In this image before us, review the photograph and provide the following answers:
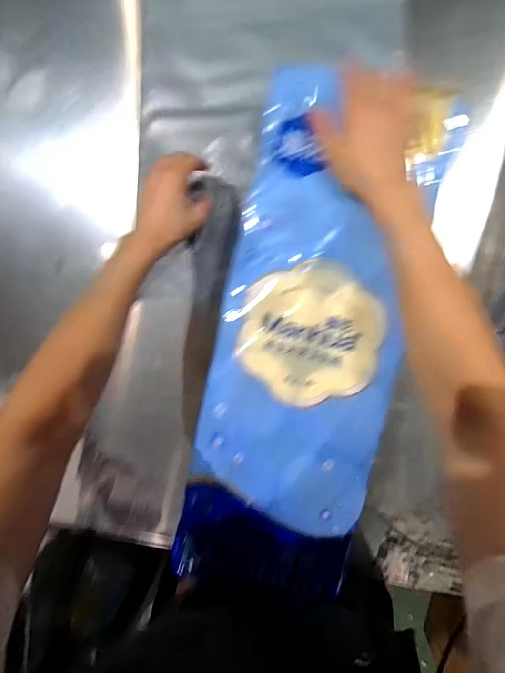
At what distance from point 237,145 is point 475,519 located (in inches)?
19.17

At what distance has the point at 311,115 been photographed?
0.372m

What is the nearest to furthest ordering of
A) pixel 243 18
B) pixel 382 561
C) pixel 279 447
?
1. pixel 279 447
2. pixel 243 18
3. pixel 382 561

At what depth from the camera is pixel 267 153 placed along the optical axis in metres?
0.391

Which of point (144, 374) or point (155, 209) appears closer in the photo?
point (155, 209)

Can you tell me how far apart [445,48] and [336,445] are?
1.773 ft

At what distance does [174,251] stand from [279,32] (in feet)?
1.091

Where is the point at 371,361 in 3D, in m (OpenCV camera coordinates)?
(0.132, 0.028, 0.408)

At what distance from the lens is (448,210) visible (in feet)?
1.577

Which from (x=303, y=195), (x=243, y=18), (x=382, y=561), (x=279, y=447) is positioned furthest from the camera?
(x=382, y=561)

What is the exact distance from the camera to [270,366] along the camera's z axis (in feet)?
1.391

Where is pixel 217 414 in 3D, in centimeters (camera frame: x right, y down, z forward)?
(-4.0, 9.2, 44.3)

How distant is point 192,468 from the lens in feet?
1.501

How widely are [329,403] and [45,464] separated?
0.280 metres

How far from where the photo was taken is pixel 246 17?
1.584 ft

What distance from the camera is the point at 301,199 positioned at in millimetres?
391

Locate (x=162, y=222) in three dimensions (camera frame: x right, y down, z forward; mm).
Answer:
(-97, -124, 400)

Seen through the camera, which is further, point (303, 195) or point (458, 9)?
point (458, 9)

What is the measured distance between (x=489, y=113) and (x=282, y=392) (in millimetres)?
447

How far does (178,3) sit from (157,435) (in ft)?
1.946

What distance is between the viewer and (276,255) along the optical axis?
406 millimetres

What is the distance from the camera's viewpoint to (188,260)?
0.532 m

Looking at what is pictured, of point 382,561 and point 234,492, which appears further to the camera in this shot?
point 382,561
